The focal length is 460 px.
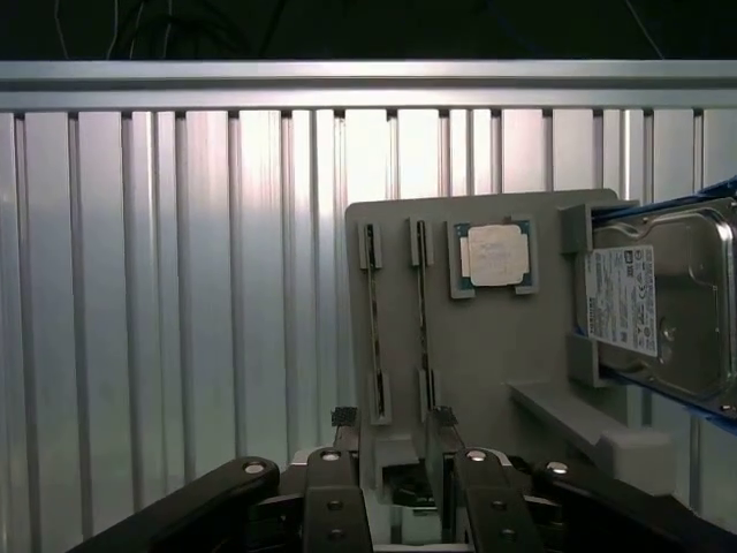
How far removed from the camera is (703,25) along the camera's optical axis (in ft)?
3.896

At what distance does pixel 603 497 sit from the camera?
88 millimetres

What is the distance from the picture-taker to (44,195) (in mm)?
338

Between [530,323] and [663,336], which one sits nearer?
[663,336]

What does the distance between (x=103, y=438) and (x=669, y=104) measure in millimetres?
505

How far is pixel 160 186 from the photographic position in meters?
0.340

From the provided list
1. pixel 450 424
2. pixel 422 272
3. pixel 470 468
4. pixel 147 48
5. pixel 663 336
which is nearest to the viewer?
pixel 470 468

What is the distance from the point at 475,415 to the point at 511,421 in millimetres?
29

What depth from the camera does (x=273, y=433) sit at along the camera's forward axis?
1.130 feet

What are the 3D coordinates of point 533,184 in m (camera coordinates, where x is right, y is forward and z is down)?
(0.127, 0.345, -0.074)

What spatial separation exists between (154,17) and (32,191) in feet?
3.528

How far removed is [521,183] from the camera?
0.345 m

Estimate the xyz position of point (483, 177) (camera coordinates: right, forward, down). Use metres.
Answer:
(0.088, 0.345, -0.079)

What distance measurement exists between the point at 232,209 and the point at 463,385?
8.62 inches

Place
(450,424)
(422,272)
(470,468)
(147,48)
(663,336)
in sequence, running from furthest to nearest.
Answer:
(147,48)
(422,272)
(663,336)
(450,424)
(470,468)

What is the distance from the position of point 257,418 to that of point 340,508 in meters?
0.278

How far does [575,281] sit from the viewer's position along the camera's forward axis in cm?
33.4

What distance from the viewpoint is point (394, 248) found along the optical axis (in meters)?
0.336

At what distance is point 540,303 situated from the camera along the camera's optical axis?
339mm

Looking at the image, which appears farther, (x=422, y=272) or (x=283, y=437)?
(x=283, y=437)

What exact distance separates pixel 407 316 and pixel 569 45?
1.159 meters

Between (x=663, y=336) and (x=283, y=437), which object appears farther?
(x=283, y=437)

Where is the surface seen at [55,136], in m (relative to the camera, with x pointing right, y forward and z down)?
(-0.235, 0.338, -0.110)
